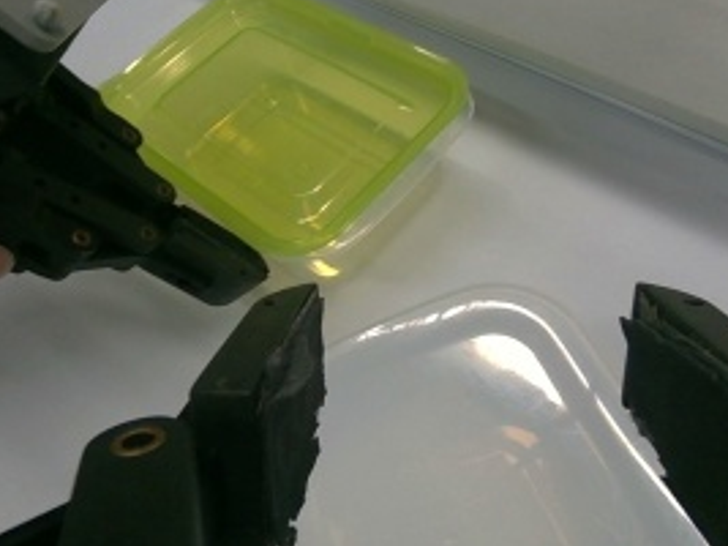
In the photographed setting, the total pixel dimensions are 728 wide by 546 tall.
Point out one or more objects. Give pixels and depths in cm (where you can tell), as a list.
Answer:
- yellow-green container [284, 118]: 31.9 cm
- clear container [475, 473]

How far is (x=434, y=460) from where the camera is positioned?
215 millimetres

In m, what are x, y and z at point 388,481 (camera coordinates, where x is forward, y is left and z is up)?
(0.215, -0.009, -0.077)

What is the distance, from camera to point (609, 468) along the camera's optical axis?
0.198m

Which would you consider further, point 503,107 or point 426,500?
point 503,107

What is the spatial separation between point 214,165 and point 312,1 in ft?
0.307

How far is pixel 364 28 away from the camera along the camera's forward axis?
270 millimetres

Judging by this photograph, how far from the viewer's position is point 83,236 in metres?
0.189

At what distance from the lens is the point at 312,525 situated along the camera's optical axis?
214mm

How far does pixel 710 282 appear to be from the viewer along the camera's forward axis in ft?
0.725

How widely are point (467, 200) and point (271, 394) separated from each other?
20.9 centimetres

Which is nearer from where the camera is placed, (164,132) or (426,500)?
(426,500)

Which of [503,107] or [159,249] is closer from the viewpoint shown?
[159,249]

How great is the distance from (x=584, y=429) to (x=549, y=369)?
0.085ft

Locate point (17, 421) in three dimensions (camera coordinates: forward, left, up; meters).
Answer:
(0.266, 0.147, -0.064)

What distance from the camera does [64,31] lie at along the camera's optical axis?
141mm

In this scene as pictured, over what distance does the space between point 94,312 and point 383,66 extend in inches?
6.81

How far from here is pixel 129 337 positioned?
0.897 ft
